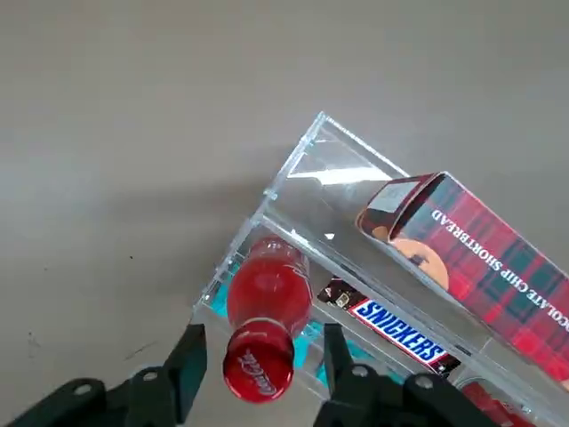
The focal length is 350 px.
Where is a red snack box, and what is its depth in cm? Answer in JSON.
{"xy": [425, 215], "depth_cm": 15.1}
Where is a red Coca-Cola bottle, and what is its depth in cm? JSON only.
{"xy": [269, 297], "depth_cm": 17.2}
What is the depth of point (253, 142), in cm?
37.9
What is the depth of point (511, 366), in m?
0.314
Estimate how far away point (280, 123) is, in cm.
37.7
